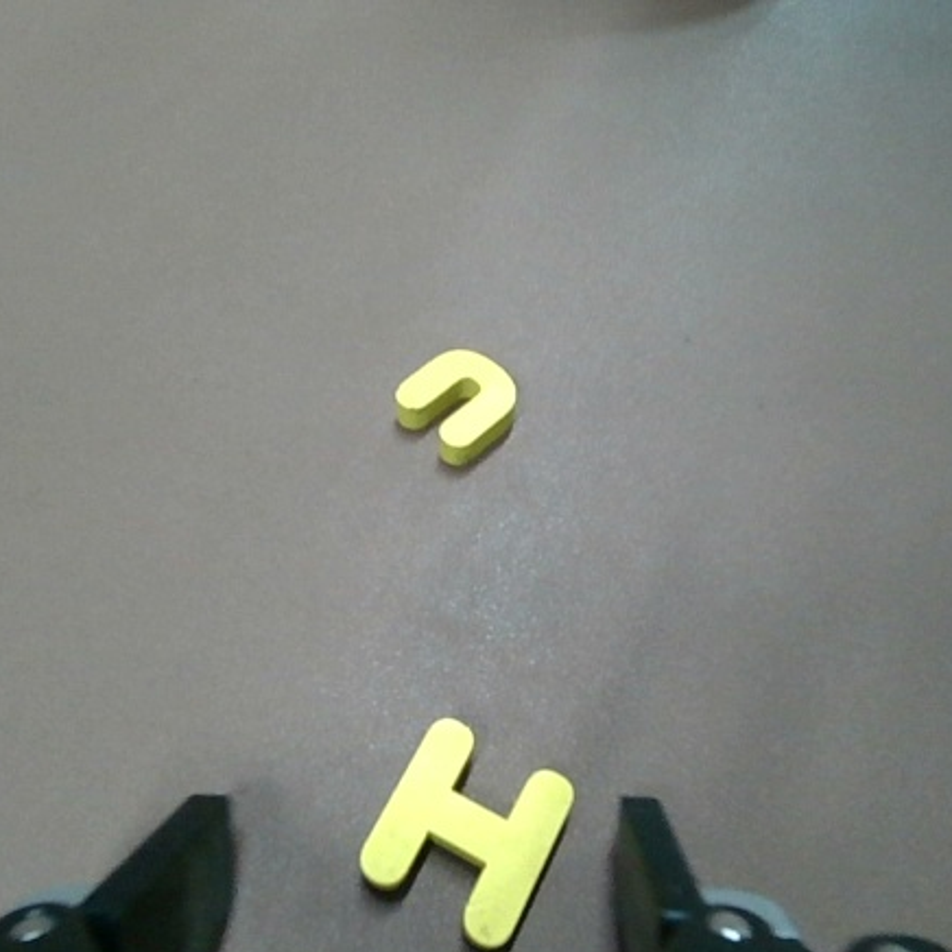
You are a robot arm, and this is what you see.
### For a two-finger grasp, how wide is the small yellow letter? (Unit: cm) Number only.
2.6

### Give the depth of the small yellow letter relative to the camera. (Unit: cm) Number only.
20.6

